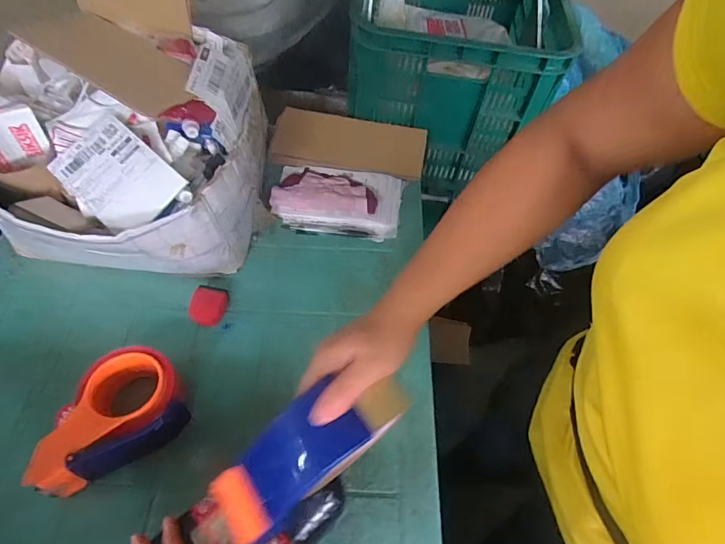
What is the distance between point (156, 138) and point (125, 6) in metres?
0.27

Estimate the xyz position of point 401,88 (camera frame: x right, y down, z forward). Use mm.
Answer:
(65, -310, 737)

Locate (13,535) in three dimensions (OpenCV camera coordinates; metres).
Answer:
(-0.369, 0.280, 0.463)

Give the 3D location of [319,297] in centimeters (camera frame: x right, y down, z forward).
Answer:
(-6.1, 3.6, 61.9)

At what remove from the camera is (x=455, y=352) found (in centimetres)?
118.7

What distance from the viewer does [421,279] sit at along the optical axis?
1.233 ft

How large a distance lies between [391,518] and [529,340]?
41.78 inches

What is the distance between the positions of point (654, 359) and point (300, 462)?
254 mm

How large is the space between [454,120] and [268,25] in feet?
1.38

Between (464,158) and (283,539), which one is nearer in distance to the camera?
(283,539)

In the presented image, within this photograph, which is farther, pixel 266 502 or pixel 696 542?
pixel 266 502

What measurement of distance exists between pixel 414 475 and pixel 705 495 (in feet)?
1.18

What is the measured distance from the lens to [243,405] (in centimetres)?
52.8

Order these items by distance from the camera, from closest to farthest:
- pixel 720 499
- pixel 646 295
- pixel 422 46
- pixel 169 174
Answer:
1. pixel 720 499
2. pixel 646 295
3. pixel 169 174
4. pixel 422 46

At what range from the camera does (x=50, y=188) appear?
55.3cm

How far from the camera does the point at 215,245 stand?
566mm

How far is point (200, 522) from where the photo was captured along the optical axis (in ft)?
1.26

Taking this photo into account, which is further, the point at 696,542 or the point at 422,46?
the point at 422,46

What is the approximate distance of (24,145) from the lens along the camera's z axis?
541 mm

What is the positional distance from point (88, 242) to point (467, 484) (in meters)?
0.92

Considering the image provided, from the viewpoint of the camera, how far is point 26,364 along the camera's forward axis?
0.55 metres

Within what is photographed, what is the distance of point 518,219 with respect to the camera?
36.2cm

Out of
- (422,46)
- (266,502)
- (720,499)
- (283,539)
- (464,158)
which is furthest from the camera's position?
(464,158)
